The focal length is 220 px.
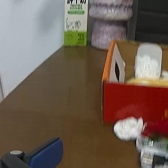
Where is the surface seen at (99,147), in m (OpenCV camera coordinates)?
(0.018, 0.083, 0.280)

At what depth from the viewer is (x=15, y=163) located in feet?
0.293

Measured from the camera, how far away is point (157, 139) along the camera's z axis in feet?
0.783

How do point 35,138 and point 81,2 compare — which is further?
point 81,2

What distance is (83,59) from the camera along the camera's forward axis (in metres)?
0.583

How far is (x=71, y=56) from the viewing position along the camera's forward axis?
60.8 centimetres

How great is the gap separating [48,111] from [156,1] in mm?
432

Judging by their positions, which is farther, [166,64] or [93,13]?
[93,13]

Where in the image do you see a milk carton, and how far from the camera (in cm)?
(76, 12), 65.0 cm

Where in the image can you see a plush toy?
(165, 82)

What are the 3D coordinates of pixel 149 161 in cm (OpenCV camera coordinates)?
(7.1, 8.7, 22.5)

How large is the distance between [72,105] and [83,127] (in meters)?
0.064

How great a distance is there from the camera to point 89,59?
0.578 metres

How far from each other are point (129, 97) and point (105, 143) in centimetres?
7.0

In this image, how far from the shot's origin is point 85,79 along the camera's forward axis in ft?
1.544

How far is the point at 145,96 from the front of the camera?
0.286 metres

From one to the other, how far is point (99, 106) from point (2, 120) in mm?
166

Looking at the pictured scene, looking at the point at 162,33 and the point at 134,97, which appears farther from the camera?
the point at 162,33

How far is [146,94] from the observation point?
284mm
